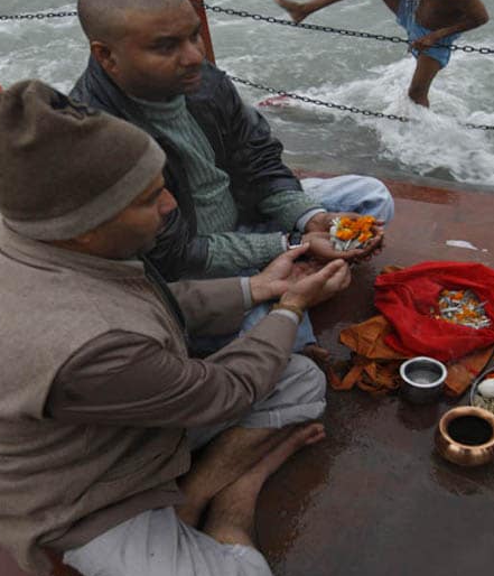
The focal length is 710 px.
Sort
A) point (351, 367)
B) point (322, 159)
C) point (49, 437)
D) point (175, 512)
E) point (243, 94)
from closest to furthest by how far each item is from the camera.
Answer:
point (49, 437) < point (175, 512) < point (351, 367) < point (322, 159) < point (243, 94)

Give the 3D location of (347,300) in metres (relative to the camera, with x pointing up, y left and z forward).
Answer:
(-0.07, -0.52, 3.62)

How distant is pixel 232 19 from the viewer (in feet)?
37.6

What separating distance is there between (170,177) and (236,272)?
53cm

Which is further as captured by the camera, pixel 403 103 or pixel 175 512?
pixel 403 103

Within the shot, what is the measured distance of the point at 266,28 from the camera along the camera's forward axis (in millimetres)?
10987

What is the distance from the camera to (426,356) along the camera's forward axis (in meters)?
3.06

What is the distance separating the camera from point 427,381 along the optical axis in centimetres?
299

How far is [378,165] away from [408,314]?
3818 millimetres

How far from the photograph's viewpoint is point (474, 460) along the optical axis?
2.61 meters

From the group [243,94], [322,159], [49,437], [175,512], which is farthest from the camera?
[243,94]

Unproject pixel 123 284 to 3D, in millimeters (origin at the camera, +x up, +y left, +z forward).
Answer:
(12, 365, 2115)

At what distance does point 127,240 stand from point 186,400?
1.62 ft

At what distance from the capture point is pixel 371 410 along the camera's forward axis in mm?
3000

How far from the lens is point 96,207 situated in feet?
6.22

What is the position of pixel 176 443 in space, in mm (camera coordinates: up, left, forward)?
(-500, 227, 2302)

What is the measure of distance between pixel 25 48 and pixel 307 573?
10554mm

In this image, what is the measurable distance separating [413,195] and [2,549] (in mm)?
3091

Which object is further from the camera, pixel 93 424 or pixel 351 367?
pixel 351 367

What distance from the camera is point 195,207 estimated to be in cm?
330

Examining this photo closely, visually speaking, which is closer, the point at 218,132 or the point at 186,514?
the point at 186,514

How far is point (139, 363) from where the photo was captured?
1.92 metres

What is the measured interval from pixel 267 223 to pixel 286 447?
1.31 m
